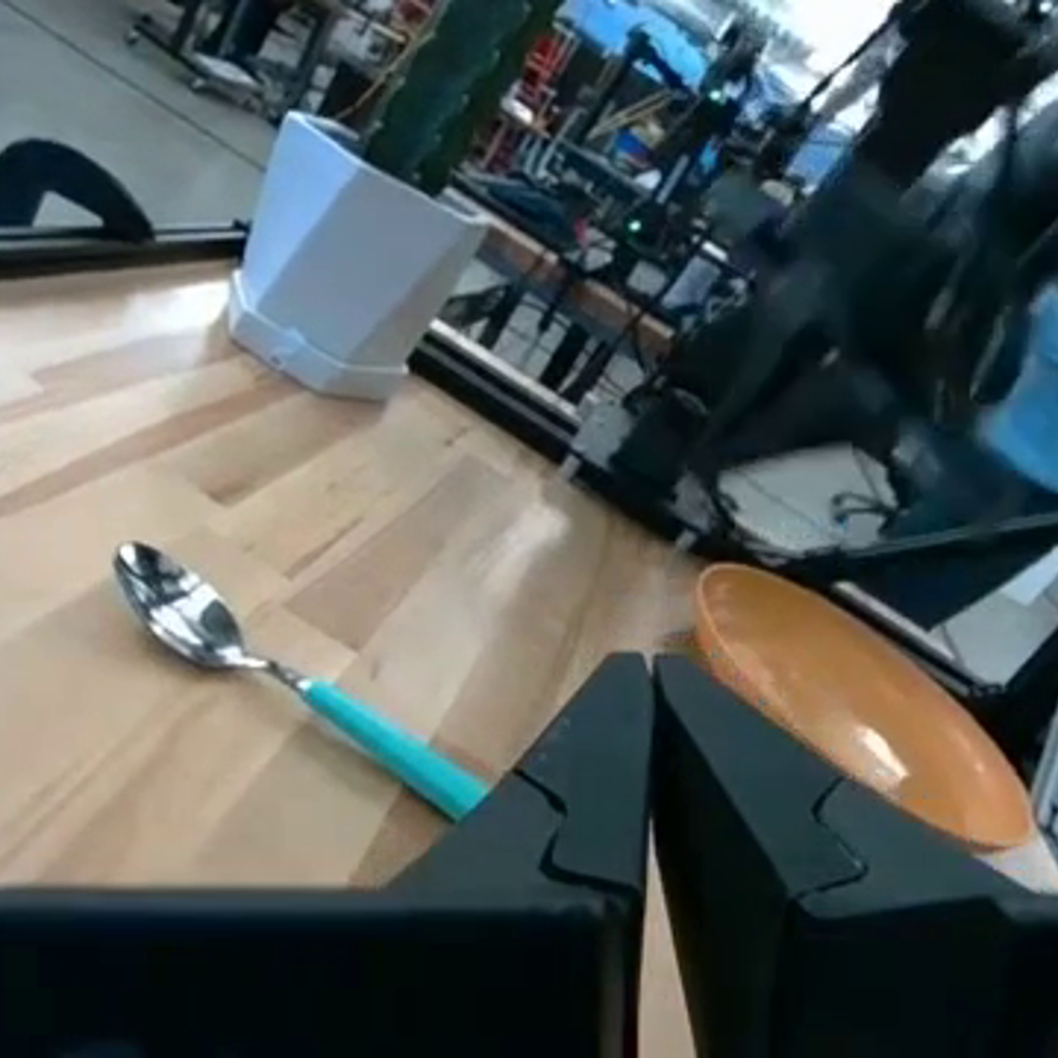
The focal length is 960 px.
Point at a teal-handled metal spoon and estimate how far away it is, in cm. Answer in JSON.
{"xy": [180, 612], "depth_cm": 35.1}
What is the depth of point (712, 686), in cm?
9.5
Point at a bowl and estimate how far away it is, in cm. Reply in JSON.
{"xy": [821, 674], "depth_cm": 69.7}
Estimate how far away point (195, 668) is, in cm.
34.7
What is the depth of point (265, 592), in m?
0.41
